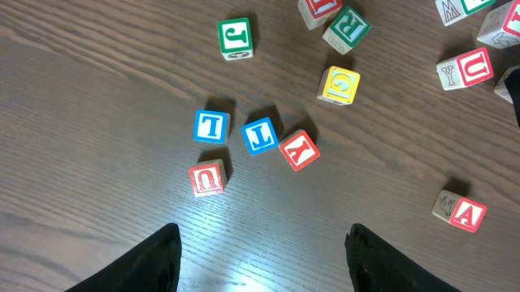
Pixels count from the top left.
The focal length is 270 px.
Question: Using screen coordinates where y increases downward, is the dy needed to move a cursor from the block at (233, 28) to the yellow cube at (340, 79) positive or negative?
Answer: Positive

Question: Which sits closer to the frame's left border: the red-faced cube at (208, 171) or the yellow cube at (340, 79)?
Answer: The red-faced cube

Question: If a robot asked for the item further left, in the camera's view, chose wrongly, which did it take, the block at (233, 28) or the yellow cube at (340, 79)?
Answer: The yellow cube

